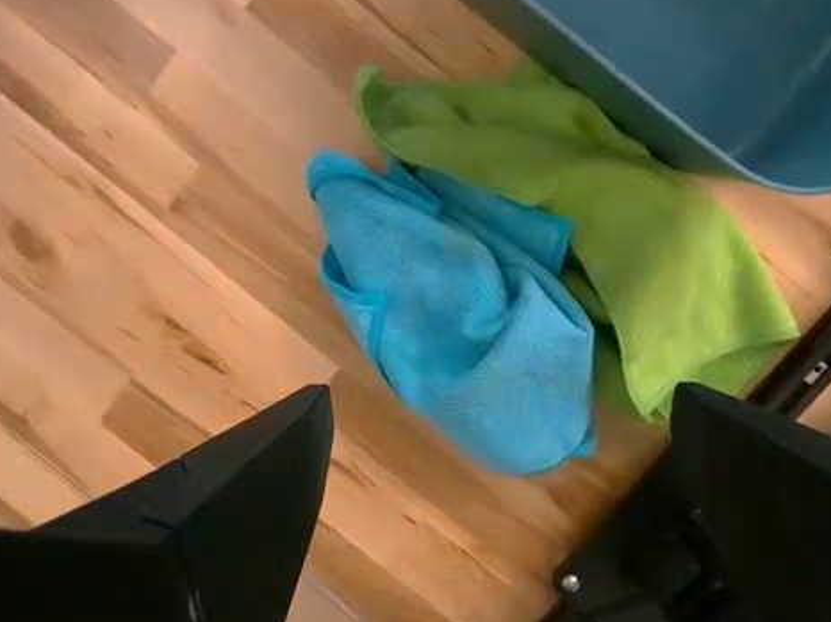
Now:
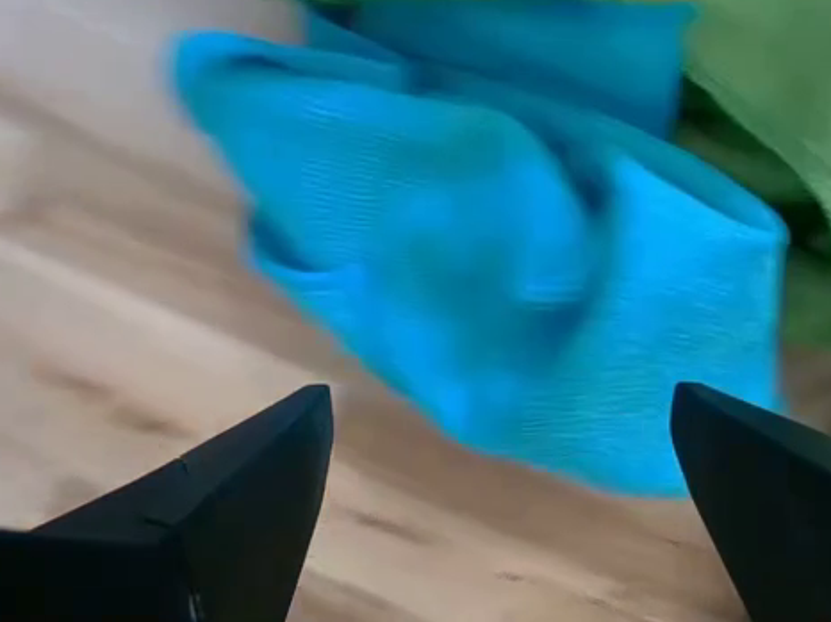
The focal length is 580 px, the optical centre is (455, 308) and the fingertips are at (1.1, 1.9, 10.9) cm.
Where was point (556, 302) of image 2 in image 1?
[479, 340]
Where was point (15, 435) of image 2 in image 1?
[106, 346]
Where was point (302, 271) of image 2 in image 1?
[348, 290]
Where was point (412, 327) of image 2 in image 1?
[399, 335]
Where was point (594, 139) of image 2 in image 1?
[520, 266]
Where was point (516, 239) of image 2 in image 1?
[468, 303]
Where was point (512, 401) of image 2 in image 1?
[443, 389]
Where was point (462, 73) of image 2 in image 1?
[466, 215]
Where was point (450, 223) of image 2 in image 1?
[436, 286]
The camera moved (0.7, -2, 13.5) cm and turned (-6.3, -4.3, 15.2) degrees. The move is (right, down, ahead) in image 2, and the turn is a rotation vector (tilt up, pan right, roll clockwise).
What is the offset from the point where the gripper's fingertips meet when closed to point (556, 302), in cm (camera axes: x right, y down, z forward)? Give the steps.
Match in image 1: (479, 340)
Lens distortion: small
Without the rotation = (479, 340) rotated by (6.3, 4.3, -15.2) degrees = (522, 264)
Disparity in y = 264 − 302 = -38 px
Pixels from centre = 264 − 308 = -44 px
Depth = (focal length × move down − pixels from centre × move ahead) / disparity = (580 × (-2) − (-44) × 13.5) / (-38) = (-1160 − (-594)) / (-38) = -566 / (-38) = 14.9 cm
Right of the camera = (x − centre x) × depth / focal length = (556 − 455) × 14.9 / 580 = 2.6 cm
Down from the camera = (y − centre y) × depth / focal length = (302 − 308) × 14.9 / 580 = -0.2 cm
Offset = (right, down, depth) − fingertips = (2.6, -0.2, 14.9) − (1.1, 1.9, 10.9) = (1.5, -2.1, 4.0) cm
Between the fingers? no
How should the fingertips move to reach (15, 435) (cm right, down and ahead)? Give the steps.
Match in image 1: (106, 346)
Lens distortion: small
Without the rotation = (106, 346) rotated by (6.3, 4.3, -15.2) degrees = (178, 363)
Disparity in x = 178 − 15 = 163 px
Pixels from centre = 178 − 455 = -277 px
Depth = (focal length × move right − pixels from centre × move ahead) / disparity = (580 × 0.7 − (-277) × 13.5) / 163 = (406 − (-3739.5)) / 163 = 4145.5 / 163 = 25.4 cm
Right of the camera ≈ -19.6 cm
Down from the camera ≈ 5.7 cm
Offset = (right, down, depth) − fingertips = (-19.6, 5.7, 25.4) − (1.1, 1.9, 10.9) = (-20.7, 3.8, 14.5) cm
Between the fingers? no
